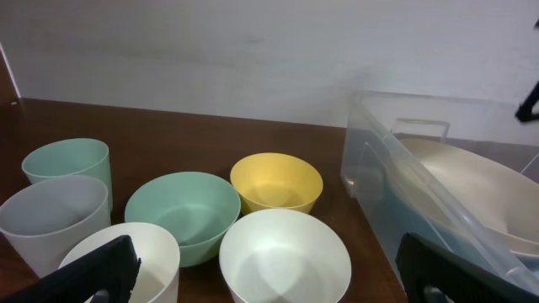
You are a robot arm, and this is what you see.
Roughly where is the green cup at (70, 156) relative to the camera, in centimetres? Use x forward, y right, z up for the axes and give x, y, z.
(30.9, -22.8, -0.5)
